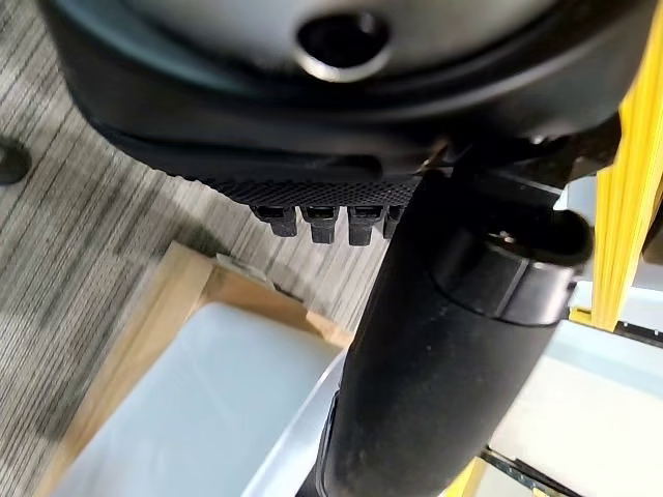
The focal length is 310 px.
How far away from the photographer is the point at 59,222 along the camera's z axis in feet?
1.46

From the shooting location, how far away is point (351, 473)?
0.09m

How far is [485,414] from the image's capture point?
73 millimetres

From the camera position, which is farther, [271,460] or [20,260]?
[20,260]

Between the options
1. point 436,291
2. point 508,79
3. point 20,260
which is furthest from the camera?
point 20,260

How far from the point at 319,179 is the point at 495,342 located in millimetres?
52

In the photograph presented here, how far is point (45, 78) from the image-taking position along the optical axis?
403 millimetres

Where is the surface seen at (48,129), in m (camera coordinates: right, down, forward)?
(-0.408, -0.184, 0.417)

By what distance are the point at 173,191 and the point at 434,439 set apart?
22.50 inches

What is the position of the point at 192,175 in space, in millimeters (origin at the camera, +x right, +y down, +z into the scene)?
(-34, -19, 68)

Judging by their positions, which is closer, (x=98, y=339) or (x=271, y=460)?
(x=271, y=460)

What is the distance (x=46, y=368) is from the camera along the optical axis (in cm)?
46.8

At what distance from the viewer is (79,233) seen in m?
0.46

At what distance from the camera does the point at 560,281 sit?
0.06 metres

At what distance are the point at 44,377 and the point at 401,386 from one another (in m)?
0.64

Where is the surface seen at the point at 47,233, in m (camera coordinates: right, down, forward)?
(-0.427, -0.043, 0.439)

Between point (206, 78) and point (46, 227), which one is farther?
point (46, 227)

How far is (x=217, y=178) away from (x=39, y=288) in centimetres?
56.1

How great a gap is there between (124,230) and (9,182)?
143 millimetres

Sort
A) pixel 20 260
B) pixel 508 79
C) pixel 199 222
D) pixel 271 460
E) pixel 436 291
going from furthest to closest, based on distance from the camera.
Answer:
pixel 199 222
pixel 20 260
pixel 271 460
pixel 436 291
pixel 508 79

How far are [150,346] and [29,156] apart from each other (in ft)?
1.00

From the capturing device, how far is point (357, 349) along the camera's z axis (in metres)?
0.08

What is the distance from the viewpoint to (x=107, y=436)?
40.3 cm
